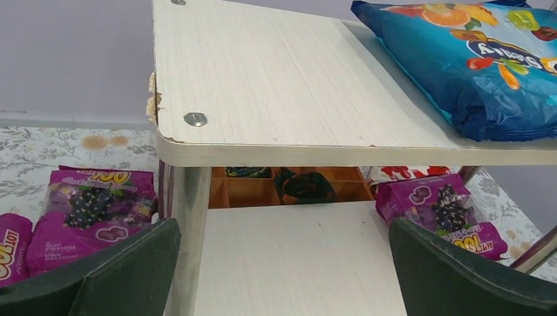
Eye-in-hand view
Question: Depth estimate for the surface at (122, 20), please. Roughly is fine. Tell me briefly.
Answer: 598 millimeters, roughly.

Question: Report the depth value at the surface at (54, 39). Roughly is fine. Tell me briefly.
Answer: Its depth is about 593 millimeters.

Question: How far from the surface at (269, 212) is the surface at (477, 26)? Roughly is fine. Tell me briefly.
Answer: approx 350 millimeters

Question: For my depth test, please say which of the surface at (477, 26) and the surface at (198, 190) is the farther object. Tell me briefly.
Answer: That would be the surface at (477, 26).

